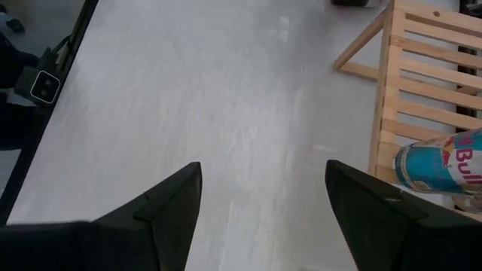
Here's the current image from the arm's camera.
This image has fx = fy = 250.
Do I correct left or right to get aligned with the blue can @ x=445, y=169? Right.
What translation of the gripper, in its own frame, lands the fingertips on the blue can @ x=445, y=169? Right 6.1 inches, then down 1.5 inches, then forward 3.1 inches.
